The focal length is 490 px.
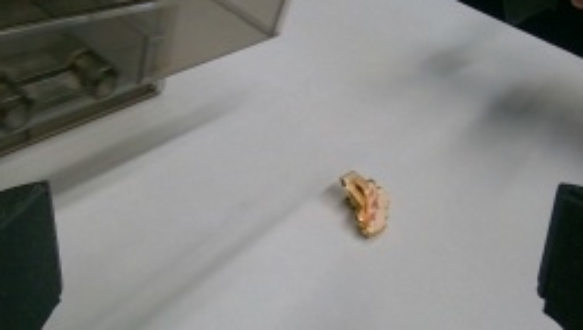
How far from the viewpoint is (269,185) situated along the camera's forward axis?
242 millimetres

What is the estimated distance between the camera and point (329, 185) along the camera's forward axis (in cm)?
25.6

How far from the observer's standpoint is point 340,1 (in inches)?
18.45

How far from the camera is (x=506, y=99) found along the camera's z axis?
40.4 centimetres

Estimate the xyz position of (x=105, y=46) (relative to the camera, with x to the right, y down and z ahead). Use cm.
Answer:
(-5.0, -3.2, 13.0)

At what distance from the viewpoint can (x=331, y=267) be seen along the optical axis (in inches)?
8.43

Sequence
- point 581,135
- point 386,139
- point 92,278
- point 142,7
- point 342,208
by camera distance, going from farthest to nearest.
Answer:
1. point 581,135
2. point 386,139
3. point 342,208
4. point 92,278
5. point 142,7

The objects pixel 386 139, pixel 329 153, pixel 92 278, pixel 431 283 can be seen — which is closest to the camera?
pixel 92 278

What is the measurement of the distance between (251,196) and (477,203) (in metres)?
0.132

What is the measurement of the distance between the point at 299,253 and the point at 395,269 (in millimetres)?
45

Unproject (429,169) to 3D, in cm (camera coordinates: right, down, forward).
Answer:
(8.0, 0.3, 29.4)

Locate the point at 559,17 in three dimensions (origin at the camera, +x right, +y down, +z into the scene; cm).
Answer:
(30.7, -17.1, 59.1)

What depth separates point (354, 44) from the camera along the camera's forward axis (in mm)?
401

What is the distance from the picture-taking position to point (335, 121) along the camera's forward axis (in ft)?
0.996

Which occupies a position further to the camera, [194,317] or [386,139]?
[386,139]

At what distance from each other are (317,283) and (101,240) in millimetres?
89

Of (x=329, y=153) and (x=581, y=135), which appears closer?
(x=329, y=153)

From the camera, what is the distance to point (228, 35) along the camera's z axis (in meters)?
0.179

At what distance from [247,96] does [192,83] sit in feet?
0.110

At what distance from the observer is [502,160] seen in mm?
327

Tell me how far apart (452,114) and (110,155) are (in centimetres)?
23.7

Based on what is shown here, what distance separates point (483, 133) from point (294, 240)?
7.55 inches

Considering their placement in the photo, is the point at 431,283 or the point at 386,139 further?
the point at 386,139
